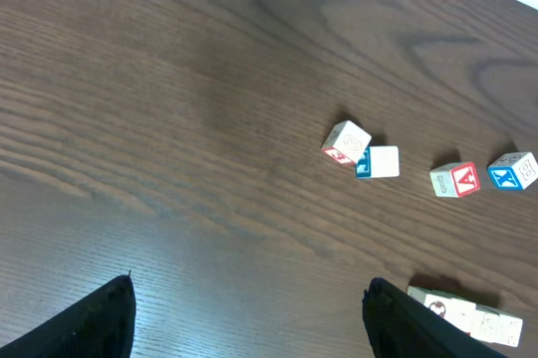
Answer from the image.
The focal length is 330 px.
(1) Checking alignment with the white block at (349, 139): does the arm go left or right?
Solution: right
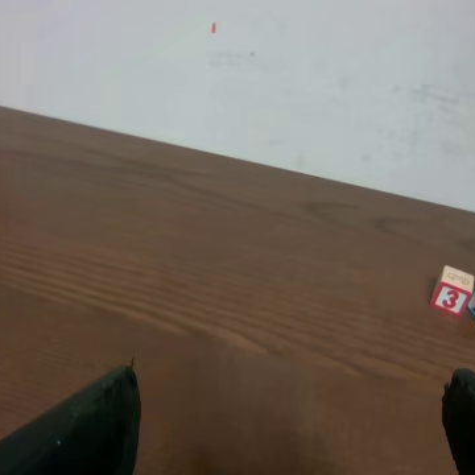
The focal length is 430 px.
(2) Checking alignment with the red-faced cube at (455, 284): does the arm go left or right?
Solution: right
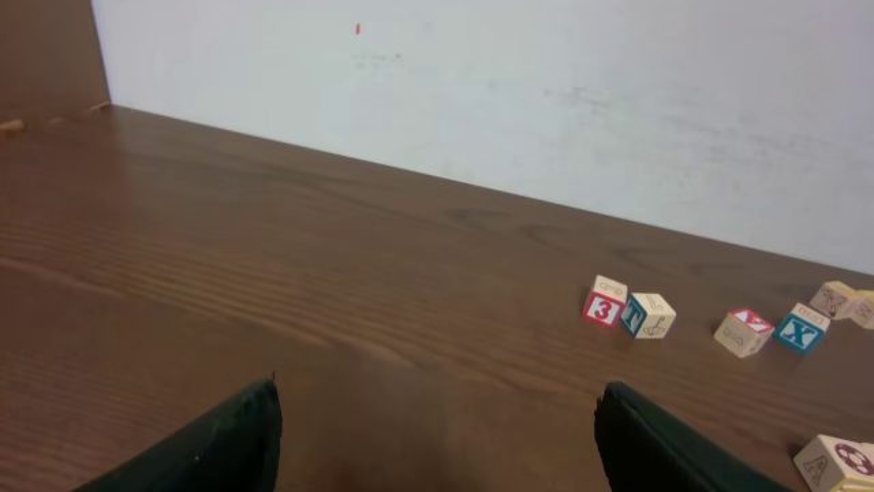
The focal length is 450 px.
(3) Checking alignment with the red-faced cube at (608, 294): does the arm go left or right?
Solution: right
